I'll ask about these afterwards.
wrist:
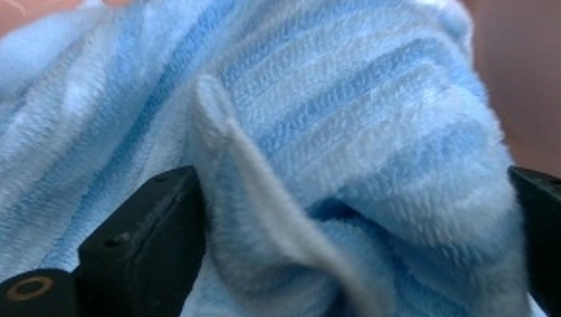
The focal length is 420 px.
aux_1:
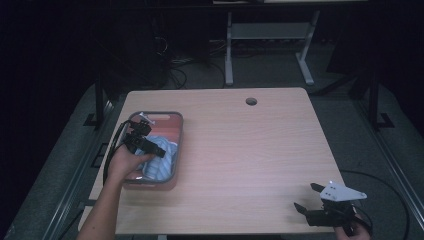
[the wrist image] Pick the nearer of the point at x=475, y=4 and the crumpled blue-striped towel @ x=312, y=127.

The crumpled blue-striped towel @ x=312, y=127

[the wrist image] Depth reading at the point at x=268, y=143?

0.084 metres

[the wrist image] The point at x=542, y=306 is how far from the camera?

0.077 metres

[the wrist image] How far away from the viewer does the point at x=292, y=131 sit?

0.084 metres

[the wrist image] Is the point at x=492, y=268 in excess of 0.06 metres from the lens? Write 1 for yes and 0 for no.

1

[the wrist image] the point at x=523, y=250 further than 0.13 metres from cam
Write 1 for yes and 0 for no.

0

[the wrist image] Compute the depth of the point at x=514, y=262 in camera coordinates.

0.078 metres

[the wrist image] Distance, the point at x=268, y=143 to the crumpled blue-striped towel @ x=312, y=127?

0.014 metres

